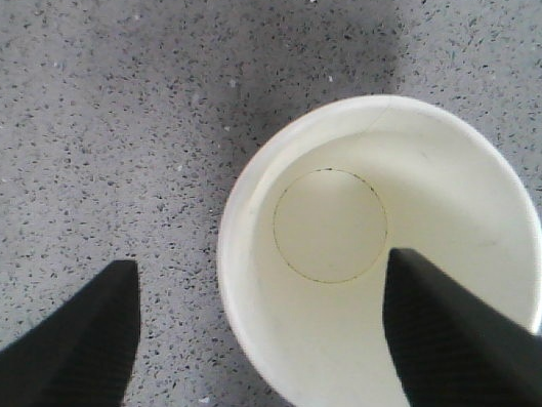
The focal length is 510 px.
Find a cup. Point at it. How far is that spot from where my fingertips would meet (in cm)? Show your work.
Where the fingertips would meet: at (263, 285), depth: about 12.0 cm
Cup: at (370, 175), depth: about 23.4 cm
Ahead = object depth - fingertip depth = 23.4 - 12.0 = 11.4 cm
Right of the fingertips: about 4.9 cm
Down from the fingertips: about -2.2 cm
Distance = sqrt(ahead^2 + right^2 + down^2) = sqrt(11.4^2 + 4.9^2 + (-2.2)^2) = 12.6 cm
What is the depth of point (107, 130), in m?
0.270
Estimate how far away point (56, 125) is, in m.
0.271
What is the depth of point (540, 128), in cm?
26.6
